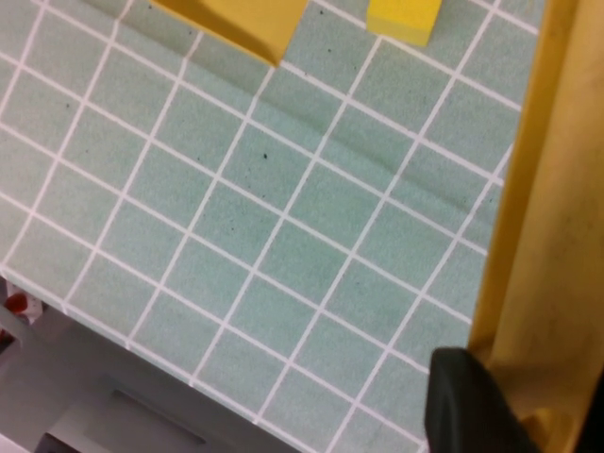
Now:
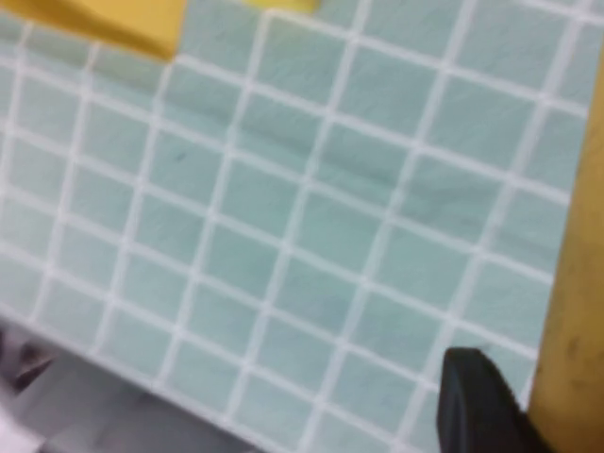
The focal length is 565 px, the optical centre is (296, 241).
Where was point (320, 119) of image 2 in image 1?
[410, 141]
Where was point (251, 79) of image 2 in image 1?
[351, 95]
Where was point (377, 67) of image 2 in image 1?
[470, 105]
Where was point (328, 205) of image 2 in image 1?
[405, 220]
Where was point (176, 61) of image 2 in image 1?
[281, 66]
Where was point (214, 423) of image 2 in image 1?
[253, 415]
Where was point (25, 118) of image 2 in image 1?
[106, 92]
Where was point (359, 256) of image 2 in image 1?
[426, 270]
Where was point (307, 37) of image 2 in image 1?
[410, 67]
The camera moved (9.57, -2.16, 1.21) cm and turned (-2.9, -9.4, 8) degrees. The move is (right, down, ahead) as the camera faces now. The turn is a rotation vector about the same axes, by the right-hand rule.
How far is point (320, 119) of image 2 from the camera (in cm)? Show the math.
In image 1: (410, 141)
Lens distortion: small
With the camera's turn undone = (410, 141) rotated by (2.9, 9.4, -8) degrees = (494, 83)
Disparity in x = 494 - 320 = 174 px
Pixels from centre = 494 - 296 = 198 px
Depth = (focal length * move right - pixels from centre * move ahead) / disparity = (565 * 9.57 - 198 * 1.21) / 174 = (5407.05 - 239.58) / 174 = 5167.47 / 174 = 29.7 cm
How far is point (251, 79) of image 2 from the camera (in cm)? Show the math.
In image 1: (351, 95)
Lens distortion: small
With the camera's turn undone = (351, 95) rotated by (2.9, 9.4, -8) degrees = (424, 46)
Disparity in x = 424 - 251 = 173 px
Pixels from centre = 424 - 296 = 128 px
Depth = (focal length * move right - pixels from centre * move ahead) / disparity = (565 * 9.57 - 128 * 1.21) / 173 = (5407.05 - 154.88) / 173 = 5252.17 / 173 = 30.4 cm
